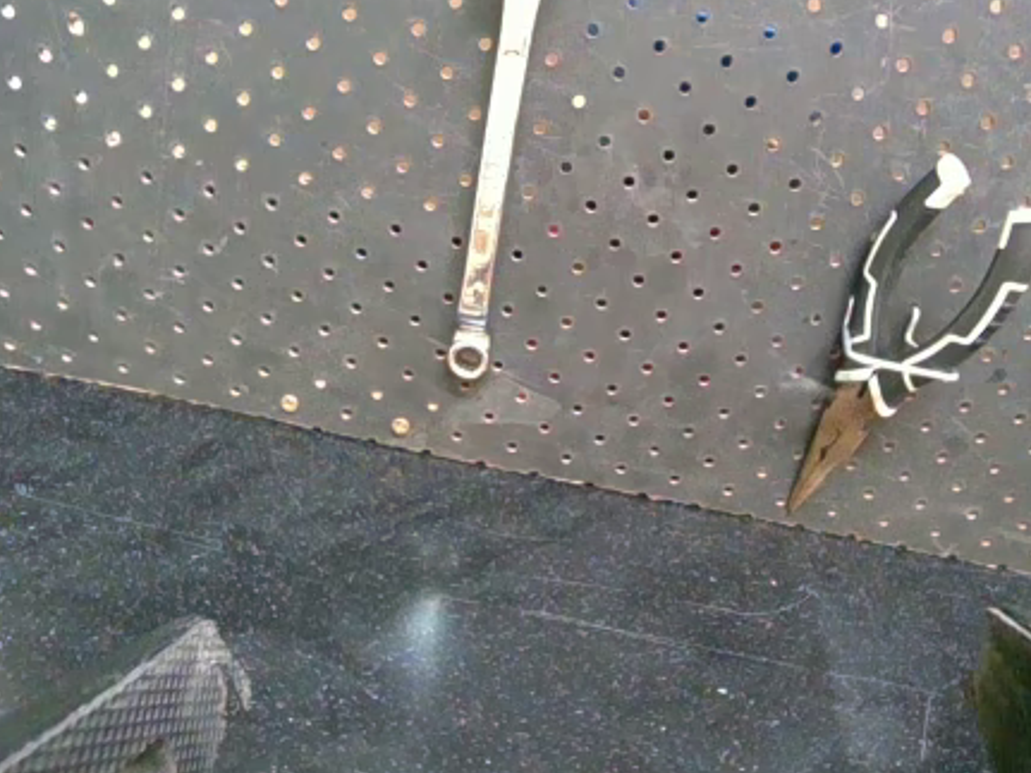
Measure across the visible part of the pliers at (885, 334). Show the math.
Actual size ≈ 5.0 cm
Edges: (848, 307), (948, 380)
Apparent size = √((948 − 848)² + (380 − 307)²) = 124 px
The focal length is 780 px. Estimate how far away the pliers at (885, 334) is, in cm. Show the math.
Depth = focal length × actual size ÷ apparent size = 780 × 5.0 ÷ 124 = 31.5 cm
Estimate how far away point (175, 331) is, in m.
0.352
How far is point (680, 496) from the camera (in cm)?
37.5
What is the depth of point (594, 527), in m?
0.351
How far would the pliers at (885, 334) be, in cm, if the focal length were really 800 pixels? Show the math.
Depth = focal length × actual size ÷ apparent size = 800 × 5.0 ÷ 124 = 32.3 cm
